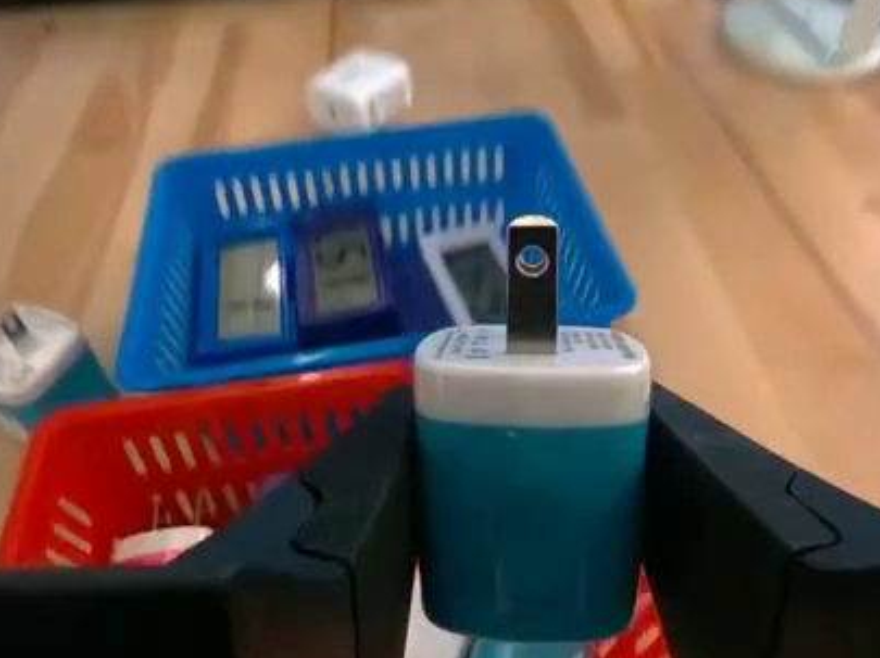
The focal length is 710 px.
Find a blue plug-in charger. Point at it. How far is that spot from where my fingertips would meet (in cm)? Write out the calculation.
Where the fingertips would meet: pixel (536, 420), depth: about 10.9 cm
Blue plug-in charger: pixel (531, 389), depth: about 8.3 cm
Ahead = object depth - fingertip depth = 8.3 - 10.9 = -2.6 cm
Right of the fingertips: about -0.3 cm
Down from the fingertips: about -0.8 cm
Total distance = sqrt(ahead^2 + right^2 + down^2) = sqrt((-2.6)^2 + (-0.3)^2 + (-0.8)^2) = 2.7 cm
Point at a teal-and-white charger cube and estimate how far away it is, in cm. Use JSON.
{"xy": [29, 368], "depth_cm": 22.6}
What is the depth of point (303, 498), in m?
0.070
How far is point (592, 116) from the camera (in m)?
0.388
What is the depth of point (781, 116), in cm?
38.4
